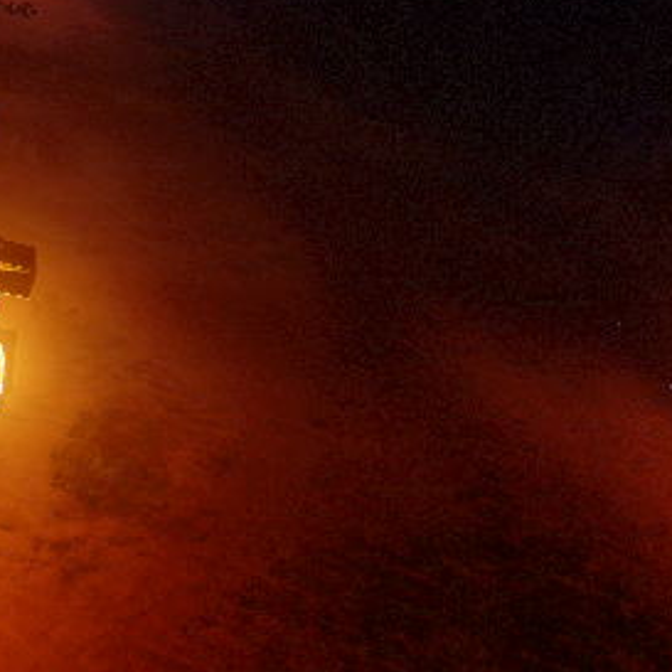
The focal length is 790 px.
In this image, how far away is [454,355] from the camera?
940 centimetres

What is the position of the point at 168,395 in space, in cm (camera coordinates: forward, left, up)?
(700, 155, -54)

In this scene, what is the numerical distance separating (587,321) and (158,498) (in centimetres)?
730

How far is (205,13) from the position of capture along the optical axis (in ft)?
62.2

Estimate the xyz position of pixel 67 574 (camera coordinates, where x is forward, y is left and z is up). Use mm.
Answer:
(5119, 1836, -1626)

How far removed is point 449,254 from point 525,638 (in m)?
6.48

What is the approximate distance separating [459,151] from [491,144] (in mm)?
1687

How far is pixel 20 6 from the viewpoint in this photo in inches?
575

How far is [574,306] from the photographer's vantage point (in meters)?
11.7

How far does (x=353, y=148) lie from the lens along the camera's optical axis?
14.2 meters

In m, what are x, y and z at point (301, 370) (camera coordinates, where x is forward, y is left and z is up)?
(8.08, 0.40, -0.35)

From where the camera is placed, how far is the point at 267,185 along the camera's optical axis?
38.2ft

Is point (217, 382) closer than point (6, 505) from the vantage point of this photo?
No

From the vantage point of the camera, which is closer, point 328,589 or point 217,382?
point 328,589

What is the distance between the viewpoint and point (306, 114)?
14.9 meters

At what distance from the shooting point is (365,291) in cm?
995

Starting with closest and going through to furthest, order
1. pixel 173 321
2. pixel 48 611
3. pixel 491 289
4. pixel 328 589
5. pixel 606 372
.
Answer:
1. pixel 48 611
2. pixel 328 589
3. pixel 173 321
4. pixel 606 372
5. pixel 491 289

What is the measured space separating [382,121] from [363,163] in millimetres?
2693

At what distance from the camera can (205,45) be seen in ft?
54.9

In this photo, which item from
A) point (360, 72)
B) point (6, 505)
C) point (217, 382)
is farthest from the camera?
point (360, 72)

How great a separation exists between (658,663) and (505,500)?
66.6 inches

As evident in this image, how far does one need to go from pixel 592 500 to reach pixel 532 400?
1.45 meters

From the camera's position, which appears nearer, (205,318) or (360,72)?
(205,318)
